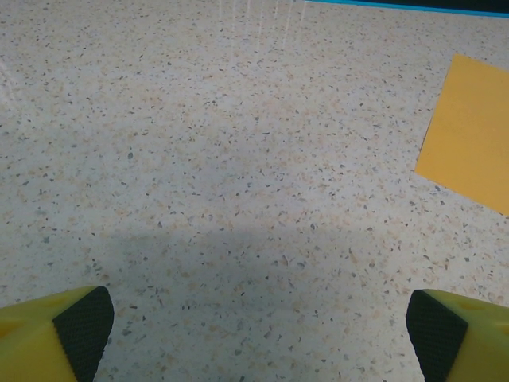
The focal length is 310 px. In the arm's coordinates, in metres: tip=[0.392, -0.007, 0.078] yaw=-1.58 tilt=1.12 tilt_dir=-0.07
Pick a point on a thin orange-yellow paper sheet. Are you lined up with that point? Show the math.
Thin orange-yellow paper sheet: at (464, 157)
Spot straight below the gripper: (242, 346)
Offset right in the picture ≈ 0.165 m
Offset up in the picture ≈ 0.136 m
Picture right, in the arm's axes = (cos(yaw), sin(yaw)) = (cos(-1.58), sin(-1.58)) = (-0.009, -1.000)
Picture up, in the arm's axes = (-sin(yaw), cos(yaw)) = (1.000, -0.009)
Move = offset right × picture right + offset up × picture up = 0.165 × (-0.009, -1.000) + 0.136 × (1.000, -0.009) = (0.135, -0.166) m
Goal = tip + move = (0.392, -0.007) + (0.135, -0.166) = (0.527, -0.173) m
Length of the move = √(0.135² + (-0.166)²) = 0.214 m
Lined up (within 0.02 m)? 0.214 ≥ 0.02, so no
